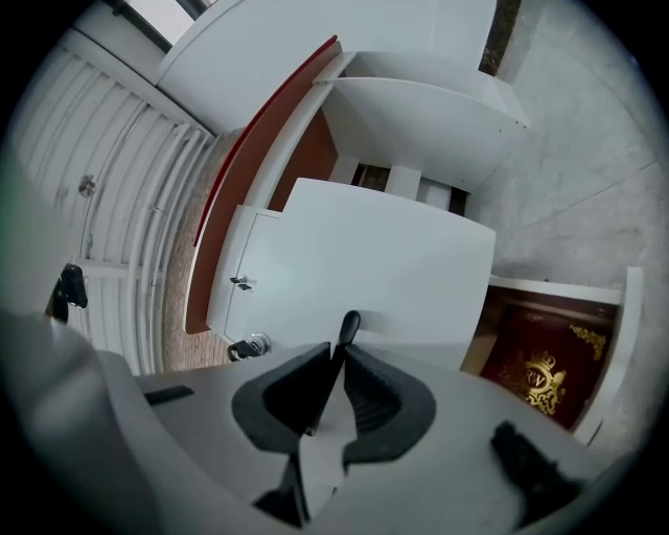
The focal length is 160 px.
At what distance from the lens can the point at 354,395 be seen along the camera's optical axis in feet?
0.280

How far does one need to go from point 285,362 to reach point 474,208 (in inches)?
35.17

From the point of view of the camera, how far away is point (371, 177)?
33.77 inches

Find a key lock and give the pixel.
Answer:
[251,345]

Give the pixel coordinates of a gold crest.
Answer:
(543, 375)

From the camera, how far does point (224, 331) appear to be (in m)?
0.319

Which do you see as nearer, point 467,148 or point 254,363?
point 254,363

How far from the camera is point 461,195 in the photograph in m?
0.684

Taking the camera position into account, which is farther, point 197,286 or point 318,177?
point 318,177

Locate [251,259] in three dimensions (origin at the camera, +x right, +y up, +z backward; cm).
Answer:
(-18.7, 1.6, -31.4)

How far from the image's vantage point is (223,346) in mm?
1007

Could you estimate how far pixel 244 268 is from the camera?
1.041ft

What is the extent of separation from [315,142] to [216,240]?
511 mm

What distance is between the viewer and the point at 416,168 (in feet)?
2.086

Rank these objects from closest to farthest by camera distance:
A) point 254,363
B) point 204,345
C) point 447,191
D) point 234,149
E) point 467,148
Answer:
1. point 254,363
2. point 234,149
3. point 467,148
4. point 447,191
5. point 204,345

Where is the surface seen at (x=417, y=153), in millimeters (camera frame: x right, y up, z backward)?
(334, 483, -542)

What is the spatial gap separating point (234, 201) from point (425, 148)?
706 mm

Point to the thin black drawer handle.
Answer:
(349, 326)

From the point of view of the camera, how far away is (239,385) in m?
0.047

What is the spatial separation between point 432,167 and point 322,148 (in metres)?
0.497
